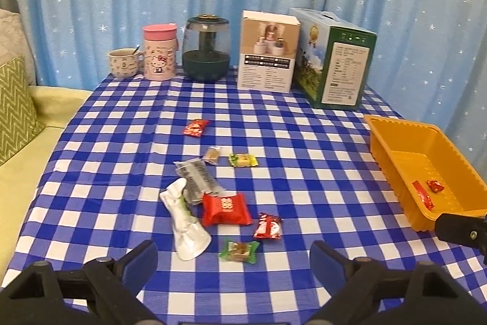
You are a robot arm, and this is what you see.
From a fixed spot the same distance from both, which of the dark green jar or the small red candy seen at [268, 229] would need more zoom to fill the frame?
the small red candy

If the arm's fingers were set just wide enough for the dark green jar, would they be too wide for the small red candy seen at [268, 229]?
yes

For someone facing the lens head-on, which arm, right or left, could reach the green box seen at [335, 49] without crossing their body?
left

